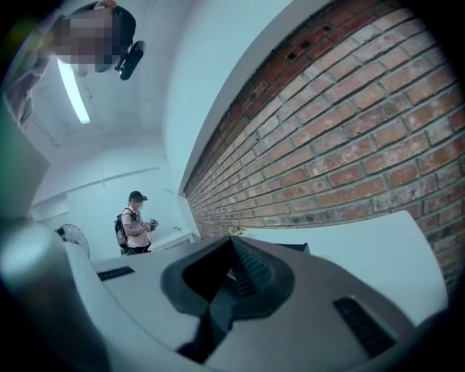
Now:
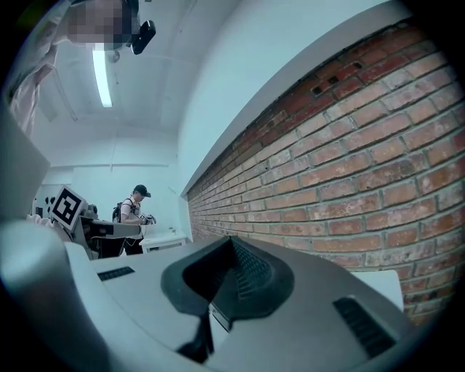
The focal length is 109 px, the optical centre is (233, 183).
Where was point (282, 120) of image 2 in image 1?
[264, 89]
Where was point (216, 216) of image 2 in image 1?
[218, 203]
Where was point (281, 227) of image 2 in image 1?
[283, 193]
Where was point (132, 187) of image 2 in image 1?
[128, 196]
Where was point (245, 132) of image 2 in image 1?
[229, 111]
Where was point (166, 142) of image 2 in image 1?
[151, 144]
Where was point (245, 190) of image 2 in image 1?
[241, 167]
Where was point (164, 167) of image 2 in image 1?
[155, 169]
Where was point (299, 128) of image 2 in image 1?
[281, 93]
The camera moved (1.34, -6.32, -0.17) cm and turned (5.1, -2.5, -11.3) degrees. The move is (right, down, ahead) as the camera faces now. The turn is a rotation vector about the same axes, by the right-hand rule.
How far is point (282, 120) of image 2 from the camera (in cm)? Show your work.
In image 1: (264, 89)
Lens distortion: too large to triangulate
Depth by eye ≈ 40.5 cm
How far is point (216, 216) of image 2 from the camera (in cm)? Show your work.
In image 1: (218, 203)
Lens distortion: small
With the camera's turn undone = (218, 203) rotated by (-5.1, 2.5, 11.3) degrees = (218, 210)
Disparity in y = 210 - 216 = -6 px, too small to triangulate
Depth by eye ≈ 95.1 cm
